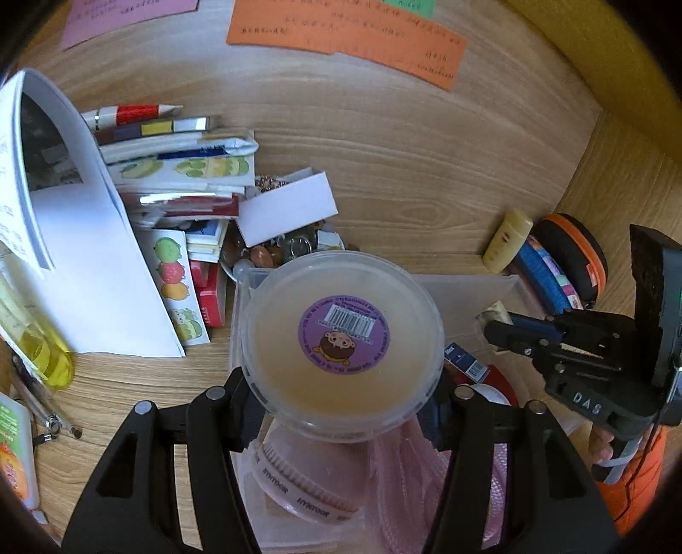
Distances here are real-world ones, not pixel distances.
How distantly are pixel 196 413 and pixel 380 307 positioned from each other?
0.227 feet

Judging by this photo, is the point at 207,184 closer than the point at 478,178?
Yes

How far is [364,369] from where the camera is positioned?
73mm

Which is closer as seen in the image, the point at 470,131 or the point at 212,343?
the point at 212,343

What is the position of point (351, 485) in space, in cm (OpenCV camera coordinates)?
(0.4, 8.8, 8.5)

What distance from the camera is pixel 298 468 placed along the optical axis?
0.288ft

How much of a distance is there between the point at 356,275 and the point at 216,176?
94 millimetres

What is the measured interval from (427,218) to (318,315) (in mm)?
272

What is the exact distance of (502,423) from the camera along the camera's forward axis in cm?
6.0

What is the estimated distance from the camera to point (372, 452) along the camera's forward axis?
9.6cm

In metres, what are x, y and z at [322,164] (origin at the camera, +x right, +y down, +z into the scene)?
(-0.018, -0.106, 0.233)

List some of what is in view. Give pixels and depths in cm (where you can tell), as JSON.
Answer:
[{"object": "purple barcode sticker", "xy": [342, 334], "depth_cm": 7.8}, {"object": "white ribbed-lid jar", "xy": [297, 482], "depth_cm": 8.5}, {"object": "white box", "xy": [285, 209], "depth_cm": 17.8}, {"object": "black-orange case", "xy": [570, 256]}, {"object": "translucent round jar", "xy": [341, 297], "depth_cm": 8.6}]

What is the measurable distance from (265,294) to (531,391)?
0.855ft

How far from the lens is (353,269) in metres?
0.09

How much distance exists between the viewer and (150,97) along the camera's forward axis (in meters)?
0.14

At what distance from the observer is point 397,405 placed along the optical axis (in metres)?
0.07

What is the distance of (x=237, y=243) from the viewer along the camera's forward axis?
0.19 metres

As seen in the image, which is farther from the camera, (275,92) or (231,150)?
(275,92)
